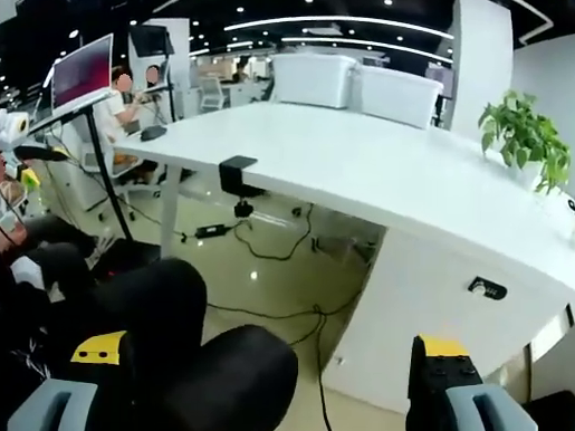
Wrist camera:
1. Do you think the surface at 369,315 or the surface at 150,144 is closer to the camera?
[A] the surface at 369,315
[B] the surface at 150,144
A
2. Tell me how far into the scene the surface at 305,338 sits, measured from the camera.
[A] 514 millimeters
[B] 2408 millimeters
[C] 860 millimeters
[D] 1439 millimeters
C
3. Identify the one closer to the camera: the surface at 97,238 or the surface at 283,143.
[A] the surface at 97,238
[B] the surface at 283,143
B
